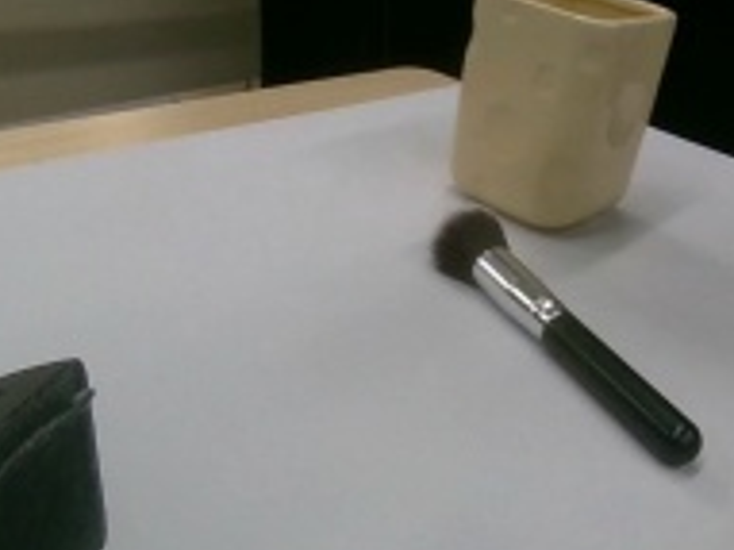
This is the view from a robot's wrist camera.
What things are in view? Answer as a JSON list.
["makeup brush", "cream-coloured container", "dark fabric-like object"]

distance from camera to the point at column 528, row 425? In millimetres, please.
292

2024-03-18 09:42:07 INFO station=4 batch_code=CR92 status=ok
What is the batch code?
The batch code is CR92.

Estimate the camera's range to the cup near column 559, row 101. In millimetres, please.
396

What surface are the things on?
They are on a table with a pale grey-white top and a light wood-coloured edge.

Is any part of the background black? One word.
Yes

